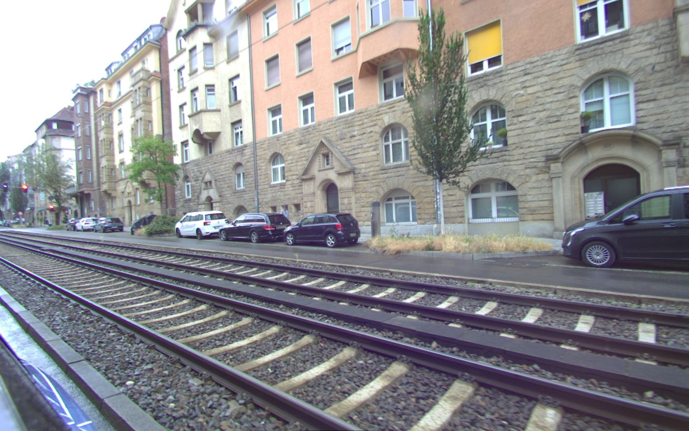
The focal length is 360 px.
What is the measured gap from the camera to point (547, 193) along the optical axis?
13.7 meters

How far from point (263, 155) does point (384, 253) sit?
590 inches

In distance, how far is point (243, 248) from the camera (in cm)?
1705

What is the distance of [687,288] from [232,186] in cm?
2603

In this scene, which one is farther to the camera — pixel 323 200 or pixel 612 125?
pixel 323 200

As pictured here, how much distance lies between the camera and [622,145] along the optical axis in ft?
40.0

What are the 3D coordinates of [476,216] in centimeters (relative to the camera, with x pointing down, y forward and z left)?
(7, 1607, -616)

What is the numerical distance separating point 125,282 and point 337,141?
1403 cm

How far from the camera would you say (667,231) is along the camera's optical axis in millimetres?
7986

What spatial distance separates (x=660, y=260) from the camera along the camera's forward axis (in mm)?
8185

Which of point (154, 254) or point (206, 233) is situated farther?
point (206, 233)

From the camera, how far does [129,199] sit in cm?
4165

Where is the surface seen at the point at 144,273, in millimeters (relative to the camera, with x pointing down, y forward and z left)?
(1546, 9642, 5256)

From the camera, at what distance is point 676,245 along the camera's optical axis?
312 inches

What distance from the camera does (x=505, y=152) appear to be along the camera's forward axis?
1463 cm

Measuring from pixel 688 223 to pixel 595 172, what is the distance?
5901 millimetres

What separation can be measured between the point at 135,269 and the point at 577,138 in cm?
1528

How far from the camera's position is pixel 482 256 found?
1075cm

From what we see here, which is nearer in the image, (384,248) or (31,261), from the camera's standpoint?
(384,248)

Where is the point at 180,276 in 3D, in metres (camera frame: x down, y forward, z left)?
(1.48, 8.75, 3.88)

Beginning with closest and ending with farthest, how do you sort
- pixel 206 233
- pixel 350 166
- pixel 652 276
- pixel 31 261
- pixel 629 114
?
pixel 652 276 → pixel 629 114 → pixel 31 261 → pixel 350 166 → pixel 206 233

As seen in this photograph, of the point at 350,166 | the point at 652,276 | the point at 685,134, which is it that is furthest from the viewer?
the point at 350,166

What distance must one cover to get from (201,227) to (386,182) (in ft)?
37.1
